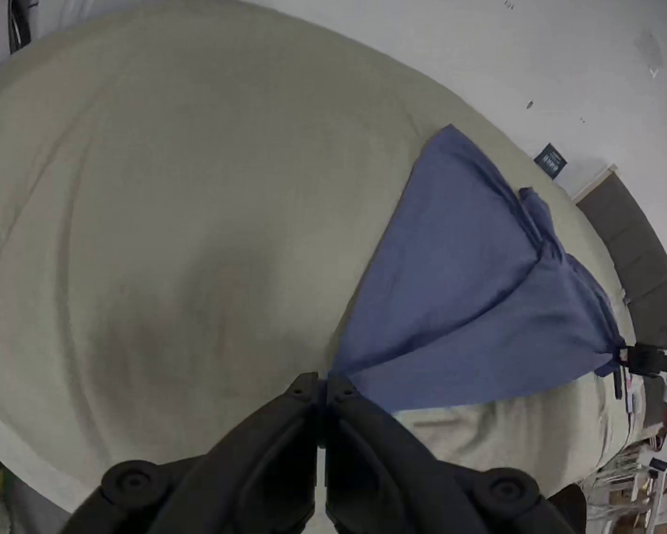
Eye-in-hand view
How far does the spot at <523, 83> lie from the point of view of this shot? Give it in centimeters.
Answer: 73.3cm
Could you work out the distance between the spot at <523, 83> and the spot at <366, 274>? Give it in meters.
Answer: 1.192m
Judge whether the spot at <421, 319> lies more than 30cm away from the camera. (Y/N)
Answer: N
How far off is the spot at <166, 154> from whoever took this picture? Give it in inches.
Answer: 6.5in
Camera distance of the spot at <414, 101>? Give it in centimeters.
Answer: 45.3cm
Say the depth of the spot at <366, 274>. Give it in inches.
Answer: 7.5in
